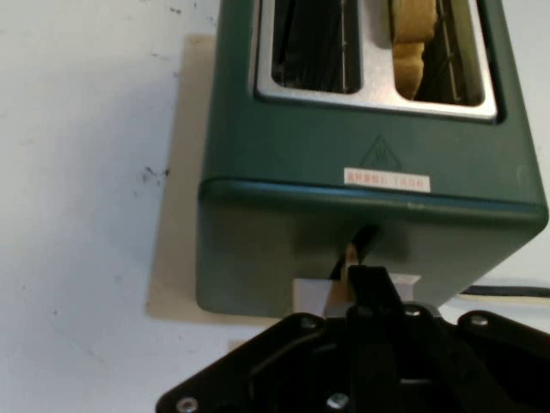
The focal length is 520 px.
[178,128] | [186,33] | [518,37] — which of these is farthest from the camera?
[518,37]

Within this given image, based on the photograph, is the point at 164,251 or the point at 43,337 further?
the point at 164,251

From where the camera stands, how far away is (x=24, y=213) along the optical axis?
32.6cm

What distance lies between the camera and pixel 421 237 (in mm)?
193

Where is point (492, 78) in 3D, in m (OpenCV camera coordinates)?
(0.087, -0.051, 0.209)

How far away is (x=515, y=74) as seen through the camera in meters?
0.213

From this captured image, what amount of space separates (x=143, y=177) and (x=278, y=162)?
19.1 centimetres

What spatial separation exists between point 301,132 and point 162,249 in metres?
0.171

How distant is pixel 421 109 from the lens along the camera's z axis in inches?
7.61

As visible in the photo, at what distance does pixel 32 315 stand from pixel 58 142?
0.385ft

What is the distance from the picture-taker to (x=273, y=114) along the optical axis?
18.6 centimetres

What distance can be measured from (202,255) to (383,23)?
121 mm

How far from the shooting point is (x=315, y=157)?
18.0 centimetres

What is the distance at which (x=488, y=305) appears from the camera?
0.334 m

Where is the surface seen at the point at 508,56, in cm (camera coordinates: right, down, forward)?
(9.5, -6.1, 21.5)

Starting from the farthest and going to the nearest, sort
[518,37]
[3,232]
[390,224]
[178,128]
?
[518,37] > [178,128] > [3,232] > [390,224]

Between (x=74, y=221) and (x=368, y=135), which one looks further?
(x=74, y=221)

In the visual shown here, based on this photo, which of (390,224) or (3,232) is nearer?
(390,224)

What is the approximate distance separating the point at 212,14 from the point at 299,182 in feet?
0.952

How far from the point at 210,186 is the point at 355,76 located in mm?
75

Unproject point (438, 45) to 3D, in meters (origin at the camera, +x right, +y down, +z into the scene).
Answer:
(0.075, -0.074, 0.241)

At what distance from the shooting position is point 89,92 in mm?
372

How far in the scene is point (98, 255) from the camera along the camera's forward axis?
319mm
